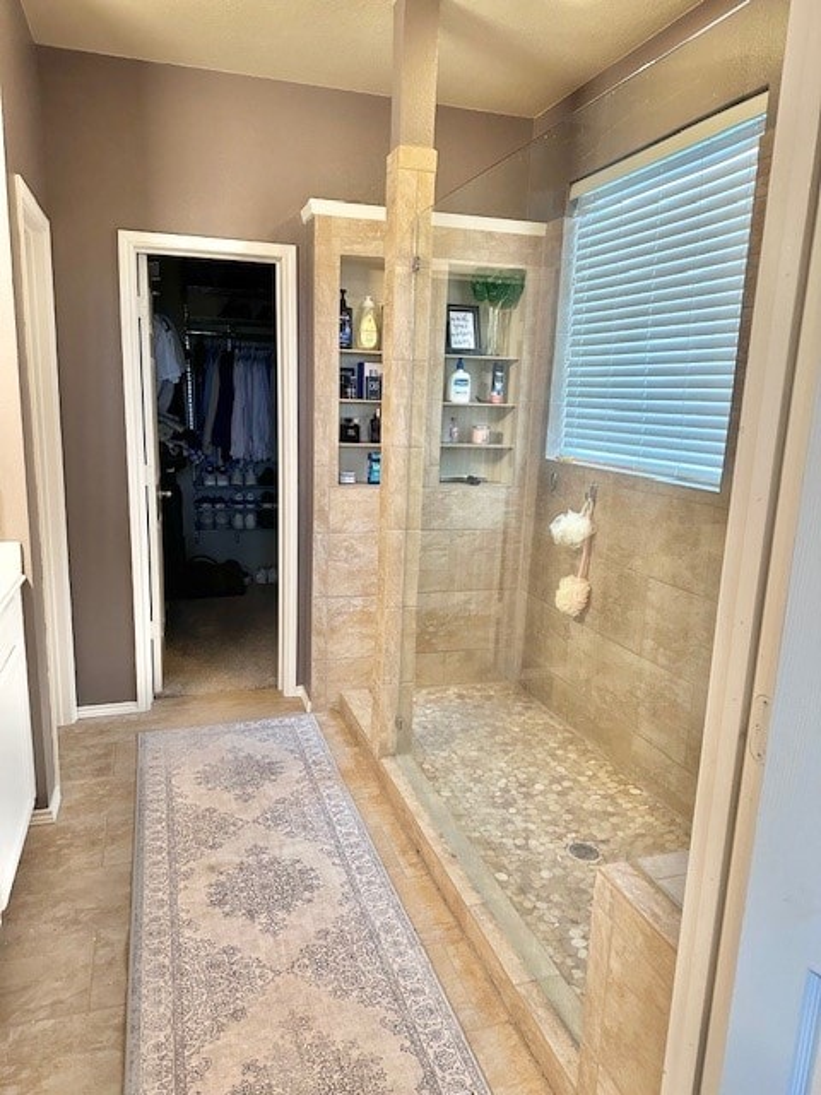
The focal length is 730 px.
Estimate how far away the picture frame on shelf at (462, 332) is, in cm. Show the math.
Endpoints: (462, 304), (462, 354)
Physical span ≈ 21.7 cm
Span in the image = 354 - 304 = 50 px
Depth = focal length * physical span / span in the image = 730 * 21.7 / 50 = 316.8 cm
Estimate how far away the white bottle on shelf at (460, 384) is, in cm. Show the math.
Endpoints: (460, 358), (459, 404)
Physical span ≈ 20.8 cm
Span in the image = sqrt((460 - 459)^2 + (404 - 358)^2) = 46 px
Depth = focal length * physical span / span in the image = 730 * 20.8 / 46 = 330.1 cm
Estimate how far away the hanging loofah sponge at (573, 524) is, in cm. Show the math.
Endpoints: (571, 509), (571, 549)
Physical span ≈ 16.7 cm
Span in the image = 549 - 509 = 40 px
Depth = focal length * physical span / span in the image = 730 * 16.7 / 40 = 304.8 cm
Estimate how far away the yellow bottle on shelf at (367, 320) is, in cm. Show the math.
Endpoints: (370, 296), (366, 351)
Physical span ≈ 25.2 cm
Span in the image = sqrt((370 - 366)^2 + (351 - 296)^2) = 55 px
Depth = focal length * physical span / span in the image = 730 * 25.2 / 55 = 334.5 cm
